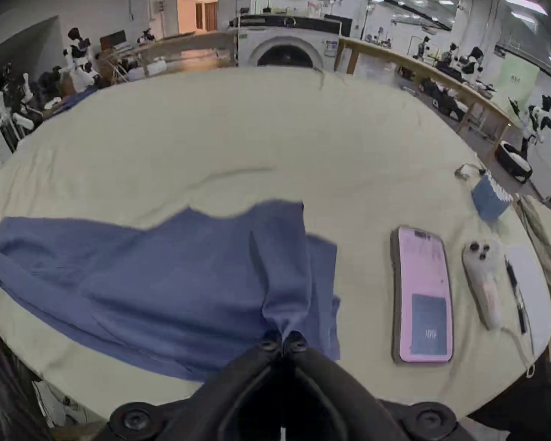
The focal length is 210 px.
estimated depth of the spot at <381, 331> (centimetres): 16.5
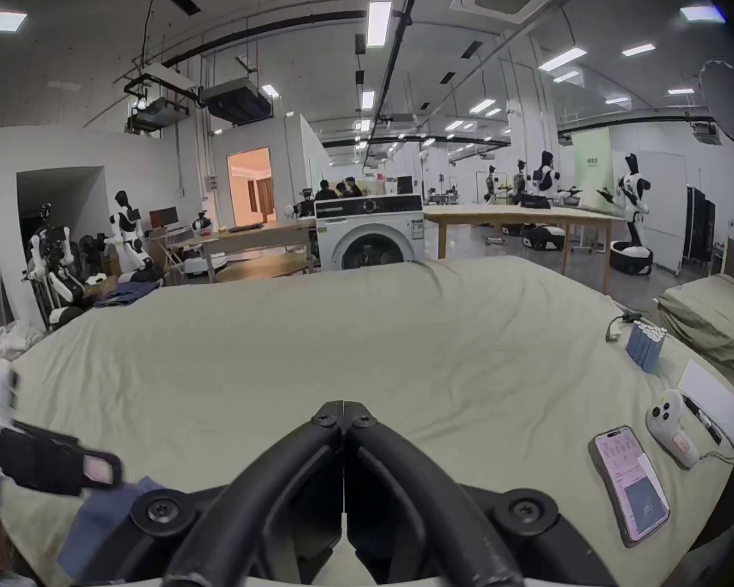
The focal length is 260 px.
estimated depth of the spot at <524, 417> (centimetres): 28.3
